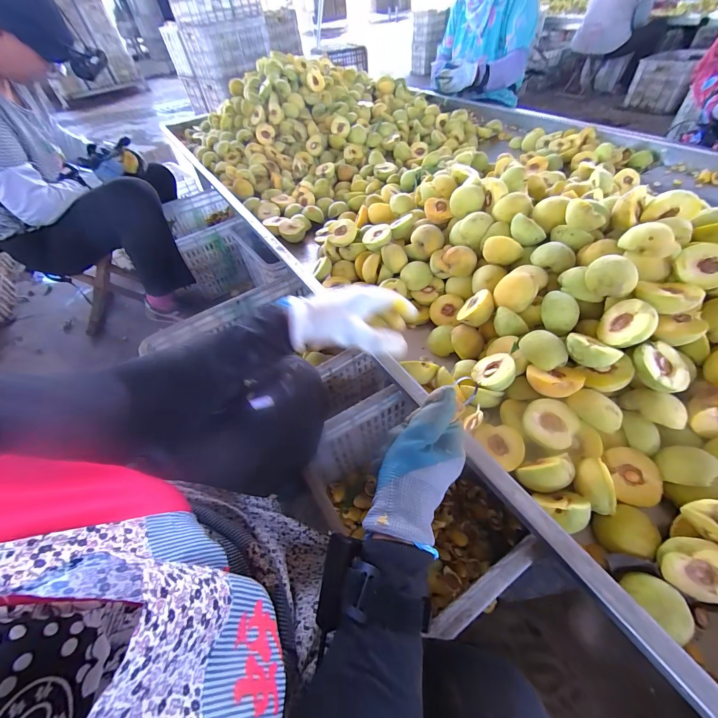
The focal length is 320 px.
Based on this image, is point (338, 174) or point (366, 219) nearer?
point (366, 219)

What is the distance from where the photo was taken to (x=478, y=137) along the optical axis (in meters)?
1.15

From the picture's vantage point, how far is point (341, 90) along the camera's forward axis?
3.912 feet

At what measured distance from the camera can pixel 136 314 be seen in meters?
1.39

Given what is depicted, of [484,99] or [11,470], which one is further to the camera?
[484,99]

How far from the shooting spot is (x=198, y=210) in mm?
1378

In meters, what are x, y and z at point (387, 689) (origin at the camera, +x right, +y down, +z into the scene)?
(0.018, 0.211, 0.202)

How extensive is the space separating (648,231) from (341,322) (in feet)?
1.33

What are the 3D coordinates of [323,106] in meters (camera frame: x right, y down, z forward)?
(-0.122, -0.866, 1.081)

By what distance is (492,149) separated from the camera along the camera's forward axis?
1.15 m

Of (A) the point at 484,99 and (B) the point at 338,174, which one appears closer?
(B) the point at 338,174

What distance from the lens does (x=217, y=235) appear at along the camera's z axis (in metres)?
1.17

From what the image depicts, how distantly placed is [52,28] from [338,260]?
34.61 inches

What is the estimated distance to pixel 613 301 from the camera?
41.1cm

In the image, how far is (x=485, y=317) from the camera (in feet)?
1.57

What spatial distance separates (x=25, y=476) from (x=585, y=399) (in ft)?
1.67

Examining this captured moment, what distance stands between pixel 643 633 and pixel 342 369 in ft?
1.92

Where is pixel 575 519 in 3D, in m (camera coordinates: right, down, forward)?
(0.220, 0.162, 0.320)

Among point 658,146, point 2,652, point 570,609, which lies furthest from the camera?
point 658,146

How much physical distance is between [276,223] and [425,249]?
1.331ft

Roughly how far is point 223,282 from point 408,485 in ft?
4.17

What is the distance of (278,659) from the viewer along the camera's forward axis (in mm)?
210

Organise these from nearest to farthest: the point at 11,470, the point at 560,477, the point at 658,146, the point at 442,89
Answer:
1. the point at 11,470
2. the point at 560,477
3. the point at 658,146
4. the point at 442,89
